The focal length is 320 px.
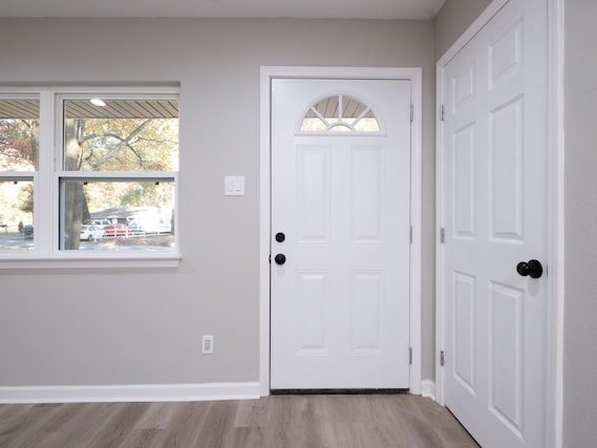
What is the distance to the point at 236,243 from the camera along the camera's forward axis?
6.77 ft

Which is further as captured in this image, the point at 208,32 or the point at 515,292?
the point at 208,32

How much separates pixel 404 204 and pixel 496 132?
0.71 m

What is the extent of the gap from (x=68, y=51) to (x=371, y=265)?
7.87 feet

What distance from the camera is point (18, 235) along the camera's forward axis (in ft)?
6.93

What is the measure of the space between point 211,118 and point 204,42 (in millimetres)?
490

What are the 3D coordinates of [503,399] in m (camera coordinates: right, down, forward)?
(0.91, 0.78, 1.43)

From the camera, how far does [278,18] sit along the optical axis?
2.05 meters

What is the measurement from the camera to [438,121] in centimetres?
198

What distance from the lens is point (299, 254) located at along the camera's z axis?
6.79ft

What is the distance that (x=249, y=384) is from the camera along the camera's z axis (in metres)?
2.04

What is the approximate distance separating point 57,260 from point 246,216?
4.03 ft

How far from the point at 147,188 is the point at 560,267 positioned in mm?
2231

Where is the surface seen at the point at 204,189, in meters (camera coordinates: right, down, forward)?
(-0.62, -0.23, 2.06)

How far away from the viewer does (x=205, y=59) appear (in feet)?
6.73

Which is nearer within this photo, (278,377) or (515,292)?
(515,292)

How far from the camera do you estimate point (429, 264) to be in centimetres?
207

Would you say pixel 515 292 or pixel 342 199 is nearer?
pixel 515 292

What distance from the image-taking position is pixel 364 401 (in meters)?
1.98

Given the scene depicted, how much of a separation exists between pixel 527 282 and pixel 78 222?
8.41 feet

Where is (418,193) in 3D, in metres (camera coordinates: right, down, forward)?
(0.77, -0.20, 2.06)
